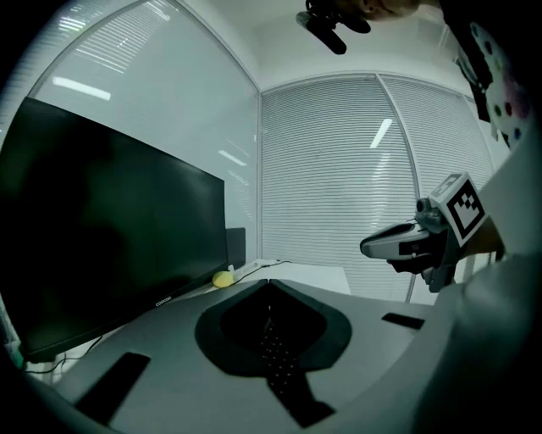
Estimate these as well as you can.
Query: Need depth of the surface at (x=213, y=192) from the camera.
A. 21.5 cm B. 45.4 cm
Result: B. 45.4 cm
Query: The surface at (x=229, y=238) is further than the surface at (x=179, y=168) by how much?
A. 19.4 cm B. 63.1 cm C. 35.0 cm D. 10.7 cm
Result: C. 35.0 cm
Query: How distant is the surface at (x=303, y=182) from the surface at (x=229, y=238)?
A. 38.0 cm B. 164.4 cm C. 61.9 cm D. 100.9 cm
Result: C. 61.9 cm
